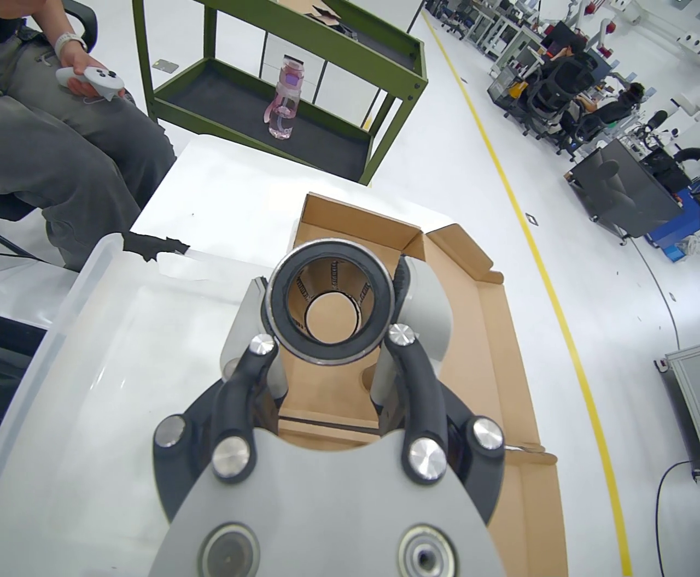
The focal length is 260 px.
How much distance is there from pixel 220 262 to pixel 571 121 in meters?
4.574

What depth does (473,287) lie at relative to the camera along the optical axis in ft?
1.792

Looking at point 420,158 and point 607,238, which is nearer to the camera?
point 420,158

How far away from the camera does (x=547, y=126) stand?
3.144 m

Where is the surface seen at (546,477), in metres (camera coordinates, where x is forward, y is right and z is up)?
(0.377, 0.327, -0.319)

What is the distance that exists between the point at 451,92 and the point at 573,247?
2.151 metres

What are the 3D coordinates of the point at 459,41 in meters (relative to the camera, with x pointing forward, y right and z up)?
(4.606, 2.259, 4.432)

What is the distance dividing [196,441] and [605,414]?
84.25 inches

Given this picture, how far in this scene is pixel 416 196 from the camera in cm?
165.6

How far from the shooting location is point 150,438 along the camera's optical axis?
27.2 cm

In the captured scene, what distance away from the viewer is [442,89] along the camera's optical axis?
2.822 m

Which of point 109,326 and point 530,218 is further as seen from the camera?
point 530,218

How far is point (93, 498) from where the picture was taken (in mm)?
232

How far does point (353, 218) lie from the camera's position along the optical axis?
458mm

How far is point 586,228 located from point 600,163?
79.6 cm

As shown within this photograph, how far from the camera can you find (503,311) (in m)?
0.536

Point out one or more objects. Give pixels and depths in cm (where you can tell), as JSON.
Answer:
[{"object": "steel cylindrical sleeve", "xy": [330, 304], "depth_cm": 41.4}, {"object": "green cart", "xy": [284, 81], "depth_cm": 72.3}, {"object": "clear plastic bin", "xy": [65, 351]}]

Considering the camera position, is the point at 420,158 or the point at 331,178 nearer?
the point at 331,178
